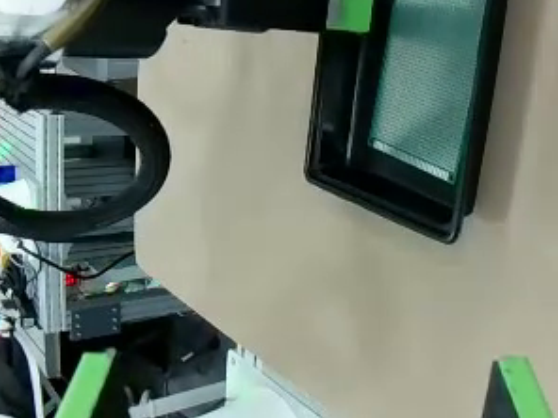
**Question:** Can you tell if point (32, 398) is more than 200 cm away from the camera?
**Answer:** No

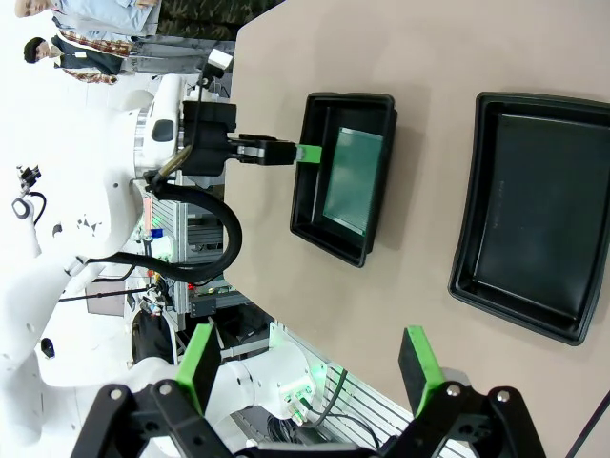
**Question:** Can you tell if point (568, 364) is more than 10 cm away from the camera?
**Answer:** Yes

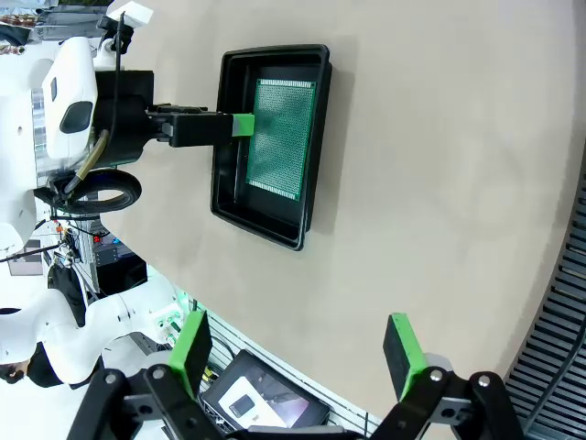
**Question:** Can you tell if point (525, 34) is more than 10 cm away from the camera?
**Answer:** Yes

